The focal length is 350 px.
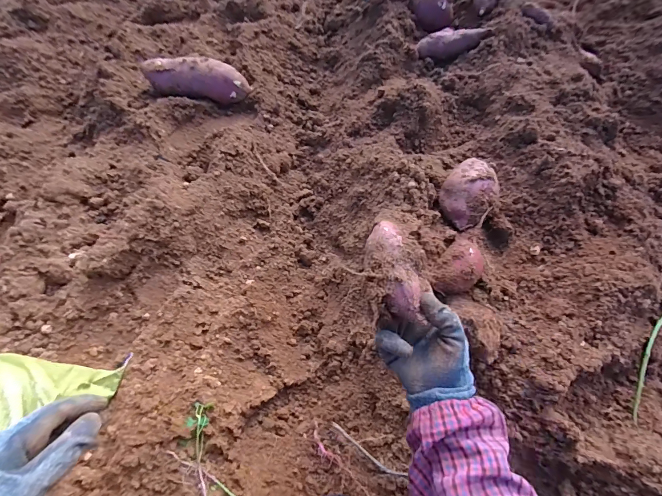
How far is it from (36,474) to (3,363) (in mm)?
398

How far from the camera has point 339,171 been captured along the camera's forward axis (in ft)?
2.987

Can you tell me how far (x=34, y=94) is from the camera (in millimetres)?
1217

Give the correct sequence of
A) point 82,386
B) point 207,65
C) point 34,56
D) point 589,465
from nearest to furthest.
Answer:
point 589,465, point 82,386, point 207,65, point 34,56

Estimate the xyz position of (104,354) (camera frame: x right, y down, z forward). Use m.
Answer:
(-0.465, 0.219, 0.729)

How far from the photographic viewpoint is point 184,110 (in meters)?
1.004

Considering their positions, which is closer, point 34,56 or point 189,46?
point 189,46

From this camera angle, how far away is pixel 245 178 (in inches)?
35.41

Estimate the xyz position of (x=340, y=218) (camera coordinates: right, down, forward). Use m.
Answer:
(0.023, -0.073, 0.861)

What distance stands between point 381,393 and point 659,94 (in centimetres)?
110.3

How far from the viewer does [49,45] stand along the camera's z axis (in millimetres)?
1324

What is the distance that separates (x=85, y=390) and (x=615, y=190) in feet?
3.556

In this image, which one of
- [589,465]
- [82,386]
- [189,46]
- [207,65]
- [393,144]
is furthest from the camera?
[189,46]

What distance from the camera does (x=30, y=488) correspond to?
10.60 inches

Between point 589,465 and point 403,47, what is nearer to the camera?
point 589,465

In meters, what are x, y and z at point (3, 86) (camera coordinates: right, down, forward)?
(-1.112, -0.548, 1.205)

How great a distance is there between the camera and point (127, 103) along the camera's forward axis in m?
1.004

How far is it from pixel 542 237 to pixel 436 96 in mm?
470

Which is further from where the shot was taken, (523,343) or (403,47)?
(403,47)

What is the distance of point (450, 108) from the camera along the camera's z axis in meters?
0.979

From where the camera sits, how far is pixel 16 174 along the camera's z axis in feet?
3.462

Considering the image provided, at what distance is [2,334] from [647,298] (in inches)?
45.22

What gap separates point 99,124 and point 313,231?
0.699m
